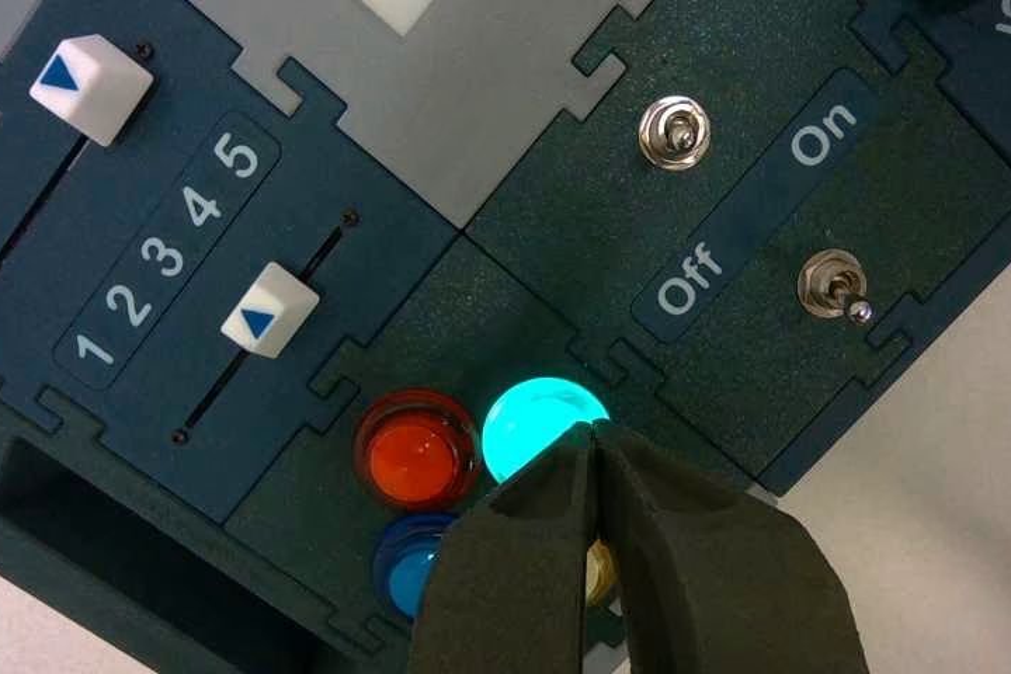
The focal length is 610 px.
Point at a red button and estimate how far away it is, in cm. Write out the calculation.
Location: (414, 438)
Edges: (355, 449), (478, 449)
Size in pixels = 478 − 355 = 123 px
Real size ≈ 3.0 cm
Depth = focal length × real size ÷ size in pixels = 610 × 3.0 ÷ 123 = 14.9 cm
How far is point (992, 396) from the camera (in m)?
0.25
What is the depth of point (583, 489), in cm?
9.9
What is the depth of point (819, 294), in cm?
15.1
